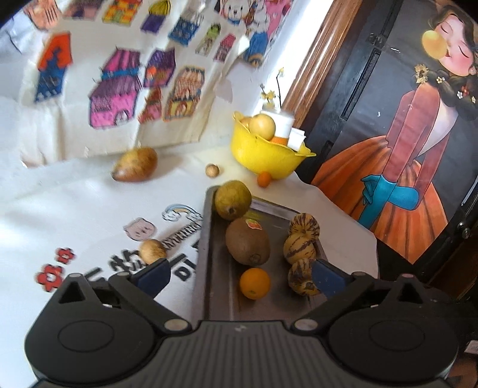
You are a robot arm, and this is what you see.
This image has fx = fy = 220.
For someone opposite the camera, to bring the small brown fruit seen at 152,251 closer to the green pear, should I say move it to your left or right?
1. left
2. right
1
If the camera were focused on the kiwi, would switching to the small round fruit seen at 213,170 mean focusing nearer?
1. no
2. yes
1
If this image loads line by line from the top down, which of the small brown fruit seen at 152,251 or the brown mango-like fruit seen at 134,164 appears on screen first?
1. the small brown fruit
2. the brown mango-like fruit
2
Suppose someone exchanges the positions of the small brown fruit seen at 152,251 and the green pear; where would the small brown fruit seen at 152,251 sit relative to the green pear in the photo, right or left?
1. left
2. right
2
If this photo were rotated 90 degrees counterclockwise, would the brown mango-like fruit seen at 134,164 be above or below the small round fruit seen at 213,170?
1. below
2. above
1
